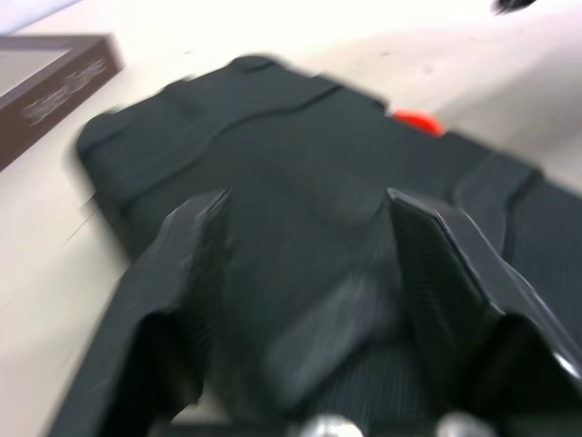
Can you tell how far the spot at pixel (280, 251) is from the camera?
9.8 centimeters

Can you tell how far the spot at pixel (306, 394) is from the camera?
7.3 centimeters

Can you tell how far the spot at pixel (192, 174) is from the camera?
13.4 centimeters

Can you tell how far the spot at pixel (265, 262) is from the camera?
9.5 centimeters

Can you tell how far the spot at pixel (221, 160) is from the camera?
13.7 centimeters

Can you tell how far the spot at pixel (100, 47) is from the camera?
32.1 centimeters

